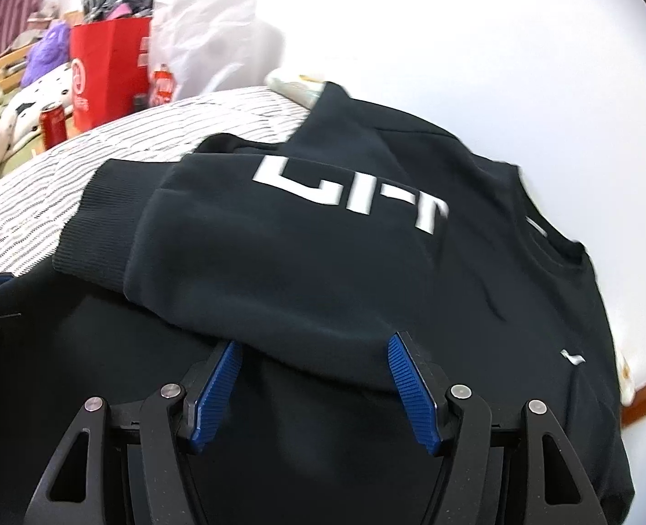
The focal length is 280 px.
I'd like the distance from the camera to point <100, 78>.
30.2 cm
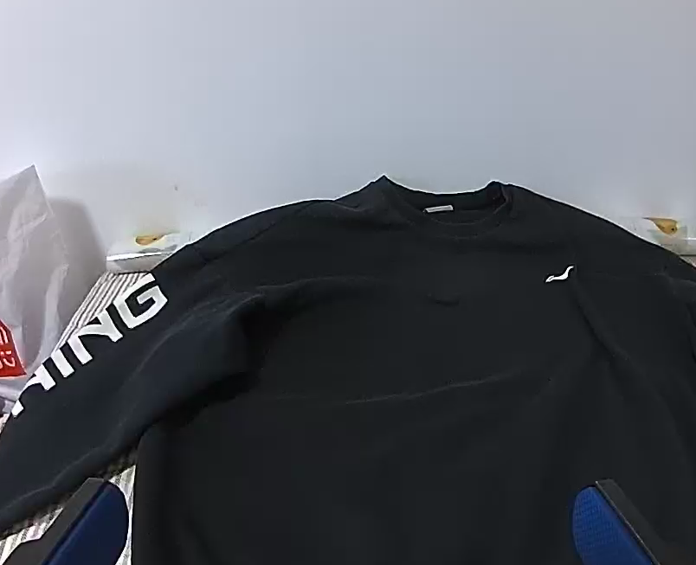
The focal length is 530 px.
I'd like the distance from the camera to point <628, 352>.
45.7 cm
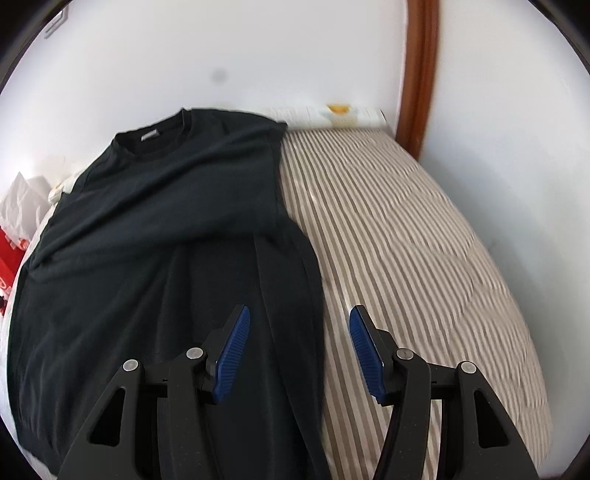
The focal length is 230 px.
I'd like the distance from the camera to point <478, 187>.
30.0 cm
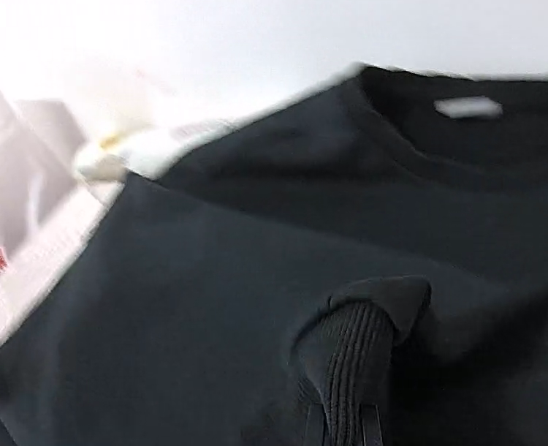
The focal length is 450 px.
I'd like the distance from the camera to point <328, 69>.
37.1 cm
